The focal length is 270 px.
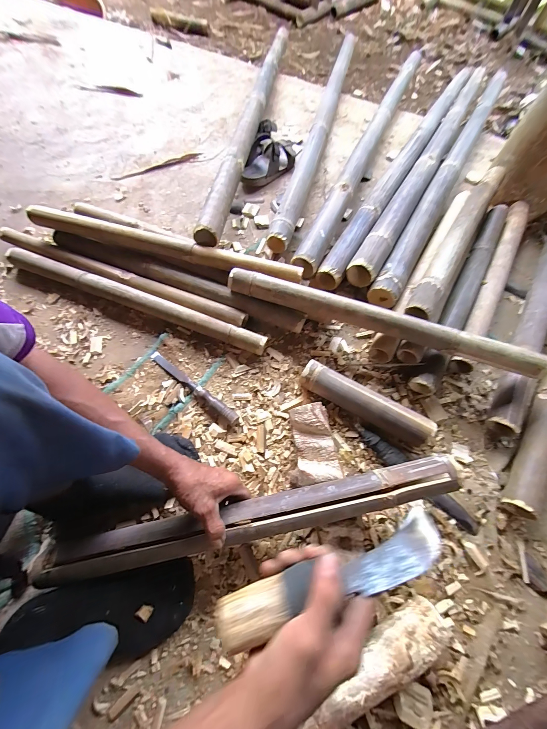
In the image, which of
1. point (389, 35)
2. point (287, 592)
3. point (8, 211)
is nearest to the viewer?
point (287, 592)

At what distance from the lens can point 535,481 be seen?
0.48m

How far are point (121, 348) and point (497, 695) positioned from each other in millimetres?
877

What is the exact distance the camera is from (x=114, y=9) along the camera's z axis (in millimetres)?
1635

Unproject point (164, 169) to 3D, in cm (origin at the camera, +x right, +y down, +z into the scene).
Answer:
(-33.7, -61.3, 83.3)

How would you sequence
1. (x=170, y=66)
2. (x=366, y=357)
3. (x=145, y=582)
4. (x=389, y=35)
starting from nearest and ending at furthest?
(x=145, y=582), (x=366, y=357), (x=170, y=66), (x=389, y=35)

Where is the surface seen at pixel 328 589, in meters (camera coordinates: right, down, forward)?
(0.050, 0.200, 0.245)

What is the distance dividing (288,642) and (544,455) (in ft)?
1.84

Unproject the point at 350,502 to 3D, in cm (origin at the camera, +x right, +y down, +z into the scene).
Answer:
(12.0, 21.0, 41.5)

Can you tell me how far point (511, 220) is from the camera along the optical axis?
741 millimetres

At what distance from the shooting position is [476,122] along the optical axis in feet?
3.10

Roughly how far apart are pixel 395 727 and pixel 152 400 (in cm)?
62.9

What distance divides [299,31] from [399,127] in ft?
4.15

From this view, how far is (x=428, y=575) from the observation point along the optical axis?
460mm

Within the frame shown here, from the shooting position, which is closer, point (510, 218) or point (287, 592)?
point (287, 592)

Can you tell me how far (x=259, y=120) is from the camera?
81.9 cm

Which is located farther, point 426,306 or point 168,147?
point 168,147

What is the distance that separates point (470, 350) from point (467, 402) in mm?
137

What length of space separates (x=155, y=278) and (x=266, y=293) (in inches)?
10.70

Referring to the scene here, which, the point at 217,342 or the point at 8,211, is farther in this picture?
the point at 8,211

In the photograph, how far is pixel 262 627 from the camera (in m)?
0.25

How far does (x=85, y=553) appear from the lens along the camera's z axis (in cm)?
41.4

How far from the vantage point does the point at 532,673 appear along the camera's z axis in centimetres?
41.9
